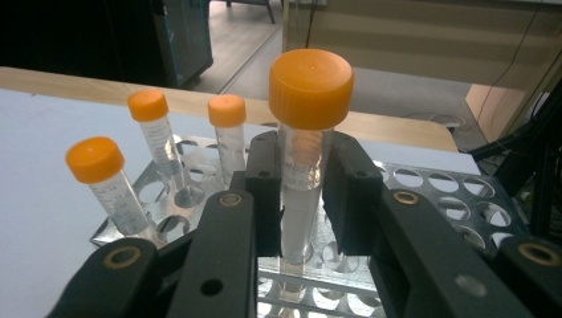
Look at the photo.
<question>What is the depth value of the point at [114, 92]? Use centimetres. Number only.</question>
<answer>47.3</answer>
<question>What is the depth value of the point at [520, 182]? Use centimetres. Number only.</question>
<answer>118.8</answer>
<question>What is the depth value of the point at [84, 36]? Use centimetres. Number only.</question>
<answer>124.7</answer>
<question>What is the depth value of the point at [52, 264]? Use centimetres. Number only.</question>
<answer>21.9</answer>
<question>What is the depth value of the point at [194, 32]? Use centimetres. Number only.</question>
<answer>172.4</answer>
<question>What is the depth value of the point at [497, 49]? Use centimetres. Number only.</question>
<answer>119.9</answer>
